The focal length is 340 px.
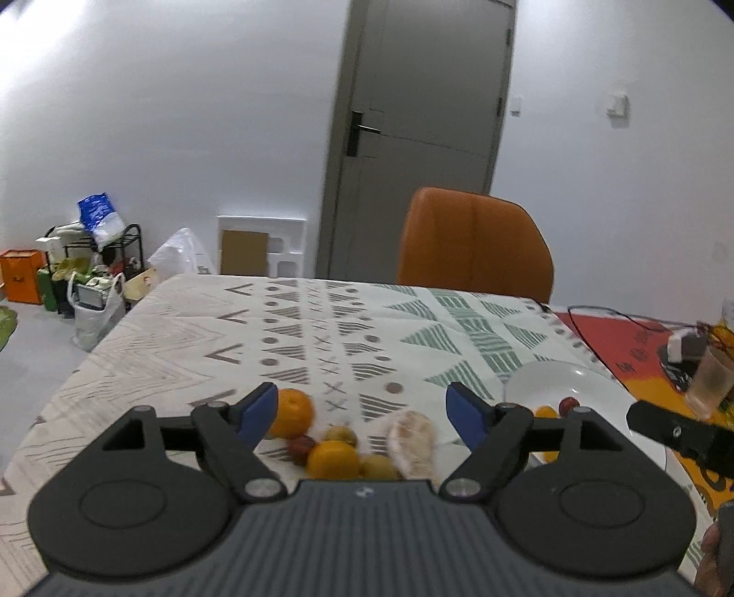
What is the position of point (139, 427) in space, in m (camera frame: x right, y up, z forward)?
(-0.065, -0.035, 0.079)

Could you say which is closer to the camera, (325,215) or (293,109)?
(293,109)

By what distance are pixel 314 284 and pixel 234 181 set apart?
1257 mm

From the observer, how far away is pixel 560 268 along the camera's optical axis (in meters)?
1.168

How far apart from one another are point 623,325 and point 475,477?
0.771 m

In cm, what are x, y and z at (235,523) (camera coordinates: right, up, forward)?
(-2.2, -3.8, 4.8)

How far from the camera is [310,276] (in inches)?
69.39

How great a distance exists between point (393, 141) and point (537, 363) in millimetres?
1470

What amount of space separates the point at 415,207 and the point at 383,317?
0.394 meters

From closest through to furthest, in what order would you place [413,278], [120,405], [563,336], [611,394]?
[120,405], [611,394], [563,336], [413,278]

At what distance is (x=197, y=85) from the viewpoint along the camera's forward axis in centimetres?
124.5

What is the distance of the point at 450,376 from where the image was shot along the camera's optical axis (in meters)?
0.369

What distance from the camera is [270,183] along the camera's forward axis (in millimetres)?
1544

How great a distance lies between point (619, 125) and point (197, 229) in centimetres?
190.5

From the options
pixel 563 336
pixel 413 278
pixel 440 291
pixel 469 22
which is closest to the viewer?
pixel 563 336

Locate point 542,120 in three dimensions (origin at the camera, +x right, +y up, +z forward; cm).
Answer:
(79.4, 82.9, 120.3)

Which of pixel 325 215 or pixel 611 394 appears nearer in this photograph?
pixel 611 394

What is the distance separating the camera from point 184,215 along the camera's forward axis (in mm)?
1533

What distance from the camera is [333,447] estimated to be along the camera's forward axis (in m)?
0.225

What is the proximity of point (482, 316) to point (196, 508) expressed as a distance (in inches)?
19.90

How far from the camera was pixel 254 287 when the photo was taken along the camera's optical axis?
0.500m

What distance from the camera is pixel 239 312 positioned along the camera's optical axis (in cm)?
43.1

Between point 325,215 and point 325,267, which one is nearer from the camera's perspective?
point 325,215
